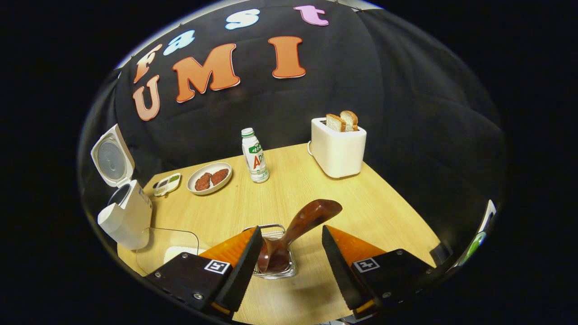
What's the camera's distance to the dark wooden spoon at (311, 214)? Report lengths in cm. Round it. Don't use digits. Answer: Twelve centimetres.
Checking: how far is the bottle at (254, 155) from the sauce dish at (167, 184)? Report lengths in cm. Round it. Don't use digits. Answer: Fifty-two centimetres.
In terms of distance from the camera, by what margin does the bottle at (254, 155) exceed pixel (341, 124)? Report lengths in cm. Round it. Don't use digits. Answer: Six centimetres.
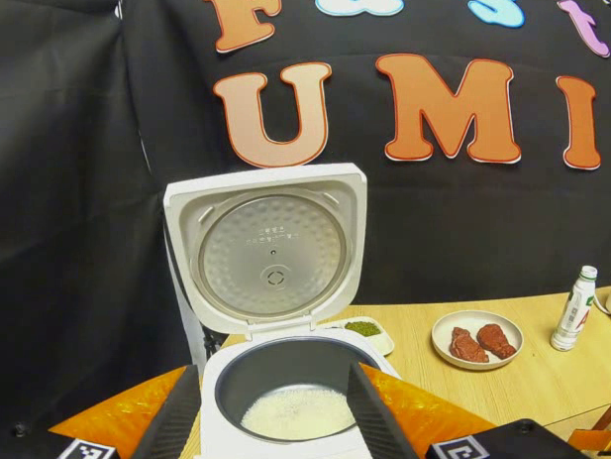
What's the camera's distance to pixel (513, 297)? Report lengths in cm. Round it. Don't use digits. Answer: Seventy-five centimetres.
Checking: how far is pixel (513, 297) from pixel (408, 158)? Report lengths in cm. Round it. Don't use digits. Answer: Fifty-four centimetres.
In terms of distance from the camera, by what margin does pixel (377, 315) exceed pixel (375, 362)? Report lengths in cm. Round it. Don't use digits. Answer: Thirty-nine centimetres.
